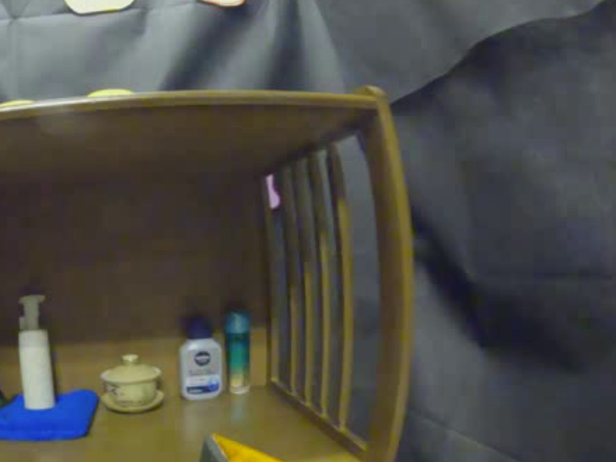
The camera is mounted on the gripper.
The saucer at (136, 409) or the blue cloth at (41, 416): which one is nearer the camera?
blue cloth

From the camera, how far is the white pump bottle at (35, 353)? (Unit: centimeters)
49

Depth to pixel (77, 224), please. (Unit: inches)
22

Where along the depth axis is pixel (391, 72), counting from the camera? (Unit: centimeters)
99

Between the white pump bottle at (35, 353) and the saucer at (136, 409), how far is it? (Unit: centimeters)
16

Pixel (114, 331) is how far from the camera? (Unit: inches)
23

